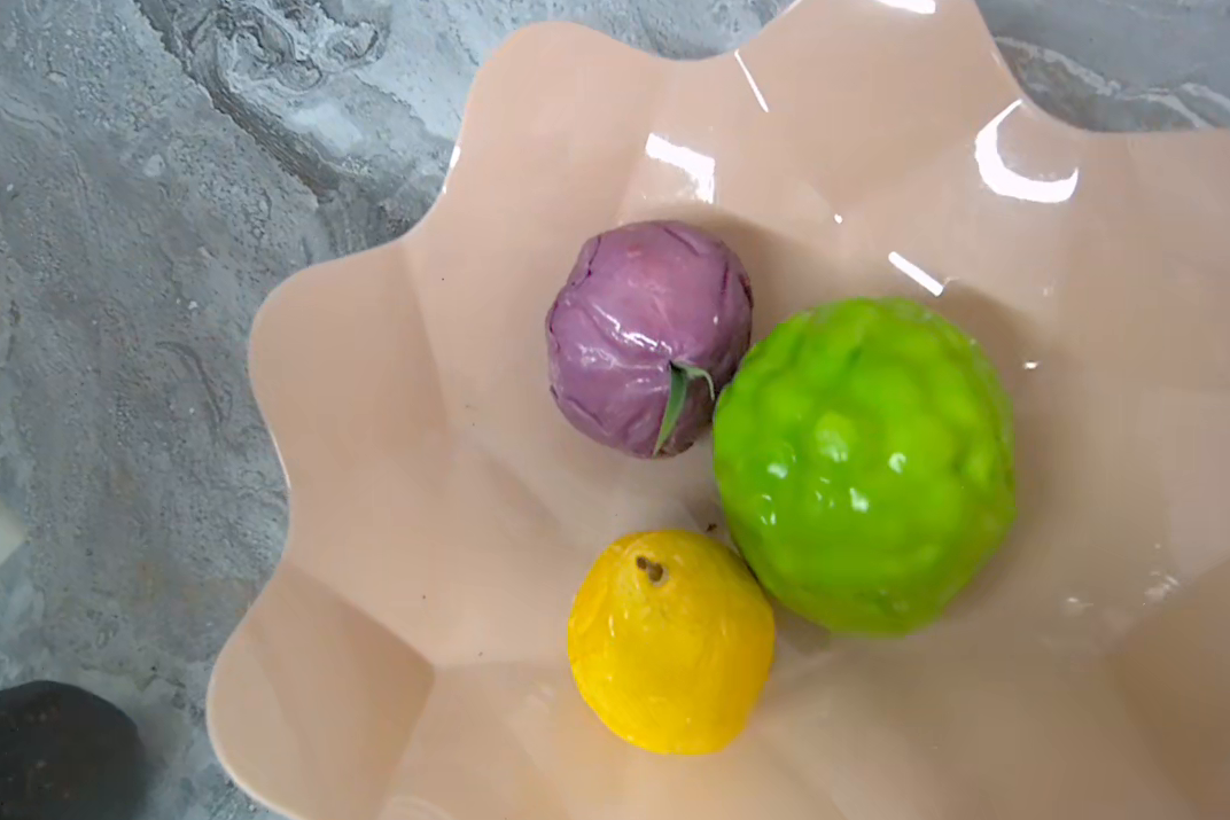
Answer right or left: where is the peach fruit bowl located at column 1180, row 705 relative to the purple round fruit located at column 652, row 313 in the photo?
right
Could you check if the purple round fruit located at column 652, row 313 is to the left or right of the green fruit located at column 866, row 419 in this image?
left
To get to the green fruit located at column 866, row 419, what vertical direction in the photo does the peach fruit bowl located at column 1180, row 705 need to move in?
up
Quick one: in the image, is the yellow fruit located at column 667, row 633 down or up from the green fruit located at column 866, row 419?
down
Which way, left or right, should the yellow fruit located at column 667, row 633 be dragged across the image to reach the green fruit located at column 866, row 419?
right
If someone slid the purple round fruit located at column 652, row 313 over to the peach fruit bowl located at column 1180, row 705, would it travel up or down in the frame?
down
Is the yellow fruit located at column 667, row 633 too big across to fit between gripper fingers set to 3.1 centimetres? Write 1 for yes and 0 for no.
1
